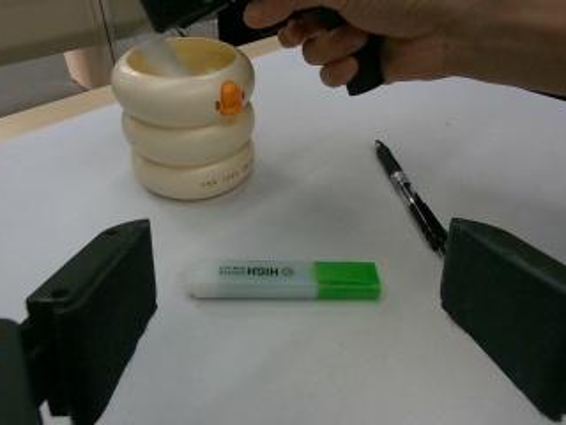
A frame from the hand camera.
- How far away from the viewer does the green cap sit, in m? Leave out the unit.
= 0.235
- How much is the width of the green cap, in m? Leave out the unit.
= 0.022
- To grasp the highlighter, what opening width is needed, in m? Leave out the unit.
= 0.023
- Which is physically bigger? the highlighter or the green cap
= highlighter
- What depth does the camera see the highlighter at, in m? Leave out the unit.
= 0.234
